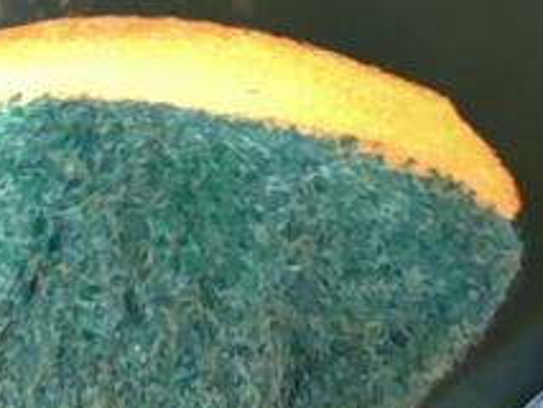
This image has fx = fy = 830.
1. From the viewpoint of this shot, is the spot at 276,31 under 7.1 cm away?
No
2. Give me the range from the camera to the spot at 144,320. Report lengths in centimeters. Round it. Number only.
6
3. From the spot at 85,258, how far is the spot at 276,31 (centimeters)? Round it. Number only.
10
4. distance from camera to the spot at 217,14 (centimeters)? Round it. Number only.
15
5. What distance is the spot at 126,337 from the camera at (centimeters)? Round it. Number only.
6
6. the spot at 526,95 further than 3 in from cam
Yes
